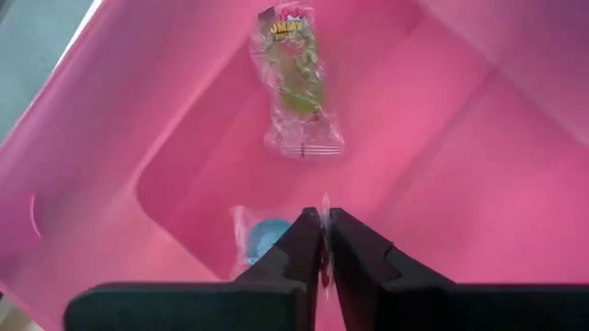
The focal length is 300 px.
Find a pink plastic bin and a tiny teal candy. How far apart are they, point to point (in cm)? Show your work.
Pink plastic bin: at (133, 155), depth ≈ 15.2 cm
Tiny teal candy: at (269, 230), depth ≈ 14.4 cm
Gap across the image ≈ 7.9 cm
Depth gap = 15.2 - 14.4 = 0.8 cm
Distance = √(gap across the image² + depth gap²) = √(7.9² + 0.8²) = 7.9 cm
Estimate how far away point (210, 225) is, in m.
0.15
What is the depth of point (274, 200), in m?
0.15
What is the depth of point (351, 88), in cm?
14.0
